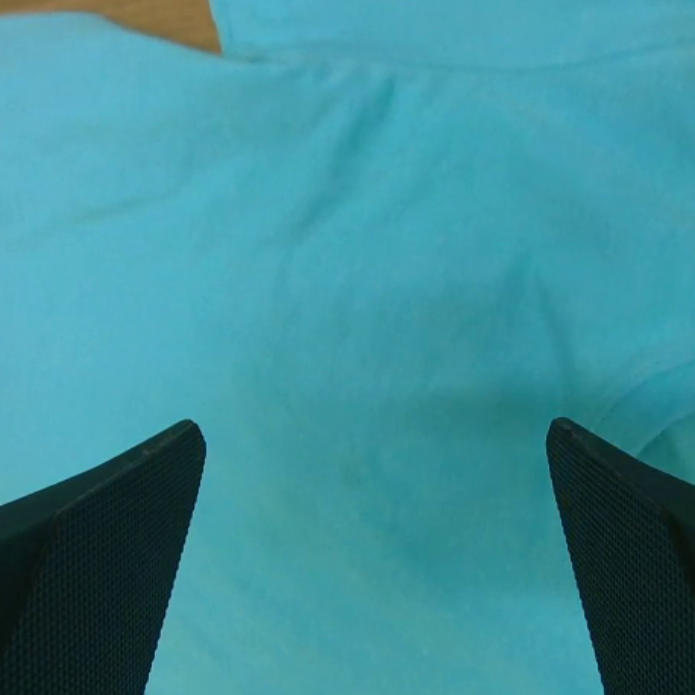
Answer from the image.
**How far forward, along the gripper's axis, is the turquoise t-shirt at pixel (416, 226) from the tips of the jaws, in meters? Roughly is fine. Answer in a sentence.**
Measured along the approach axis, the fingertips are short of the turquoise t-shirt at pixel (416, 226) by 0.11m.

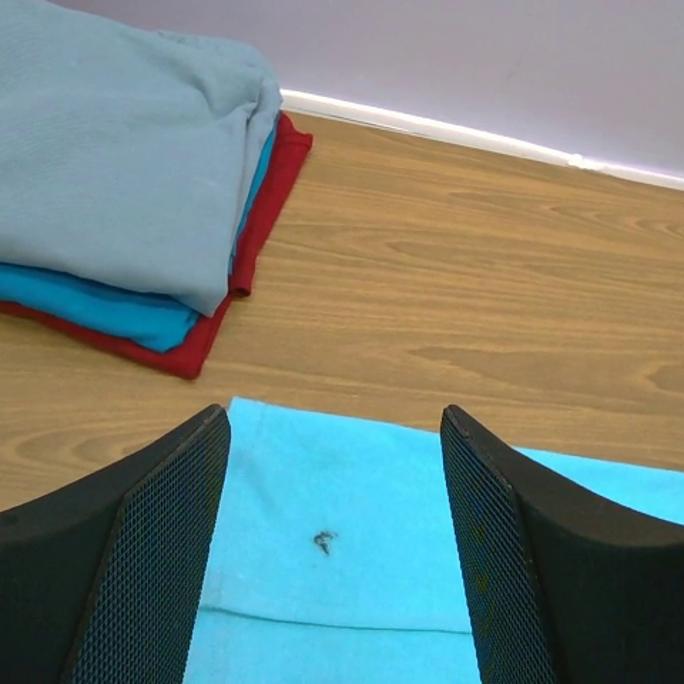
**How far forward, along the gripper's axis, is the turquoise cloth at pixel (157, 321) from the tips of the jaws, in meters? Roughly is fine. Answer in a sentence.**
Measured along the approach axis, the fingertips are short of the turquoise cloth at pixel (157, 321) by 0.13m.

